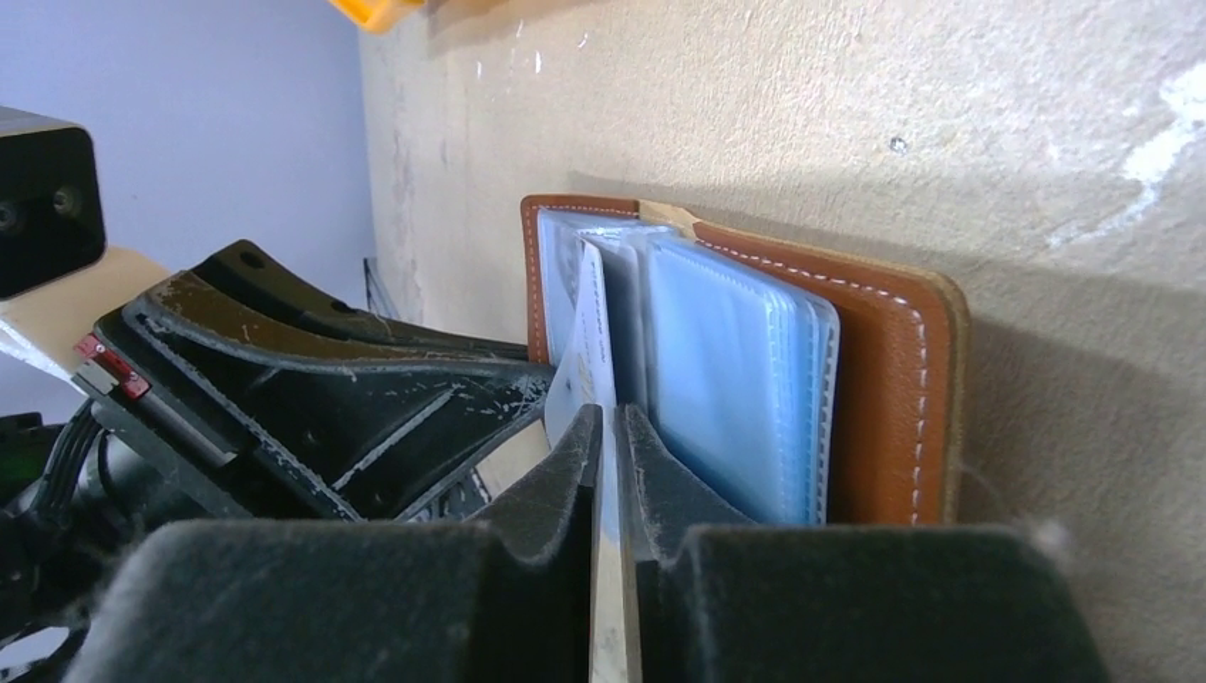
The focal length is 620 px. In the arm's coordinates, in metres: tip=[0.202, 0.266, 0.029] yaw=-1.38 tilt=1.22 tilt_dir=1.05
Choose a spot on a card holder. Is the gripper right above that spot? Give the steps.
Card holder: pixel (902, 306)
Spot straight below the gripper: (682, 403)
Error right in the picture: about 0.071 m
Error up in the picture: about 0.037 m
Picture right, in the arm's axes = (cos(yaw), sin(yaw)) = (cos(-1.38), sin(-1.38)) = (0.190, -0.982)
Picture up, in the arm's axes = (-sin(yaw), cos(yaw)) = (0.982, 0.190)
Move = error right * picture right + error up * picture up = 0.071 * (0.190, -0.982) + 0.037 * (0.982, 0.190) = (0.050, -0.063) m
Goal = tip + move = (0.202, 0.266) + (0.050, -0.063) = (0.252, 0.203) m
Length of the move = sqrt(0.050^2 + (-0.063)^2) = 0.080 m
Lined up (within 0.02 m)? 0.080 >= 0.02, so no
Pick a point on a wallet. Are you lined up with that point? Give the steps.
Wallet: pixel (831, 355)
Spot straight below the gripper: (682, 403)
Error right in the picture: about 0.064 m
Error up in the picture: about 0.028 m
Picture right, in the arm's axes = (cos(yaw), sin(yaw)) = (cos(-1.38), sin(-1.38)) = (0.190, -0.982)
Picture up, in the arm's axes = (-sin(yaw), cos(yaw)) = (0.982, 0.190)
Move = error right * picture right + error up * picture up = 0.064 * (0.190, -0.982) + 0.028 * (0.982, 0.190) = (0.040, -0.058) m
Goal = tip + move = (0.202, 0.266) + (0.040, -0.058) = (0.242, 0.208) m
Length of the move = sqrt(0.040^2 + (-0.058)^2) = 0.070 m
Lined up (within 0.02 m)? 0.070 >= 0.02, so no
